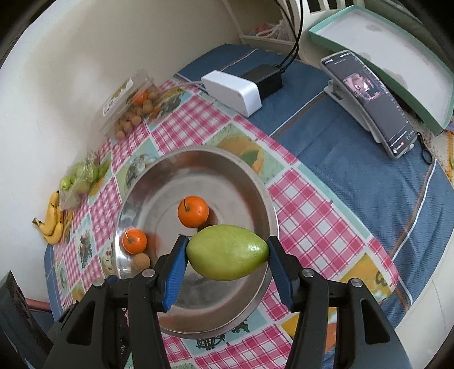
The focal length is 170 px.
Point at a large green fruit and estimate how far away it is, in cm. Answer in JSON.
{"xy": [223, 251], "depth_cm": 9.9}
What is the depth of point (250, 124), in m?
0.23
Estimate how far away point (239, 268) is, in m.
0.10
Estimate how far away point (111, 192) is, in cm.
31.2
